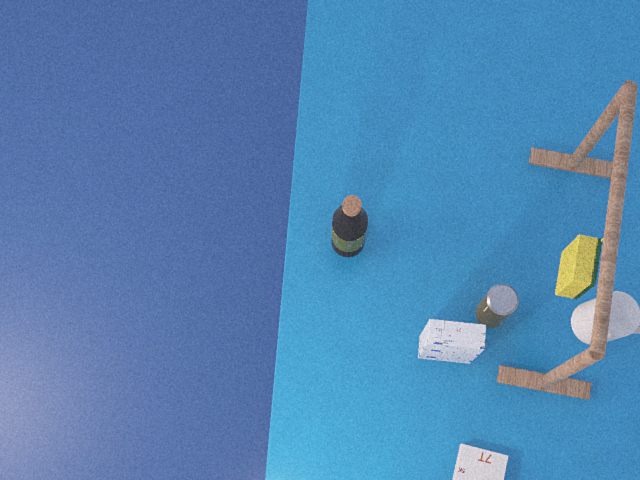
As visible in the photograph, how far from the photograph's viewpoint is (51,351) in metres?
2.402

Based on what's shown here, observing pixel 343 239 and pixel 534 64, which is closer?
pixel 343 239

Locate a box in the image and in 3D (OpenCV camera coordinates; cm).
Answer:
(451, 341), at (20.9, 16.1, 162.7)

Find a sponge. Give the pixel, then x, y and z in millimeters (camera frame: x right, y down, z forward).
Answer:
[578,267], at (385, 41, 1525)

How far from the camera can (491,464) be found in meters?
1.717

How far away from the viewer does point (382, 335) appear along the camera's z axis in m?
1.799

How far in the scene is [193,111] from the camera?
2.556 metres

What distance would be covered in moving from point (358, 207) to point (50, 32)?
1.331 metres

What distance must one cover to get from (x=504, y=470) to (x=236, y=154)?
44.58 inches

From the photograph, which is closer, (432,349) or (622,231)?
(432,349)

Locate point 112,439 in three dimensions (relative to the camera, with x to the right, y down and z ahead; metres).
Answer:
(-0.476, 0.458, 2.351)

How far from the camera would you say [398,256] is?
1.836m

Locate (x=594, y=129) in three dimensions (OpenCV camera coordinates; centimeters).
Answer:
(45.5, -18.3, 169.6)

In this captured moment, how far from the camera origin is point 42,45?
2601 millimetres

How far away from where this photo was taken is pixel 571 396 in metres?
1.768

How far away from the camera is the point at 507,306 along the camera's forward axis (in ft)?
5.500

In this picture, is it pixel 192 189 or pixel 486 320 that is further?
pixel 192 189

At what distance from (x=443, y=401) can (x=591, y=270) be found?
389 mm

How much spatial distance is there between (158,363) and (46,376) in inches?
10.30
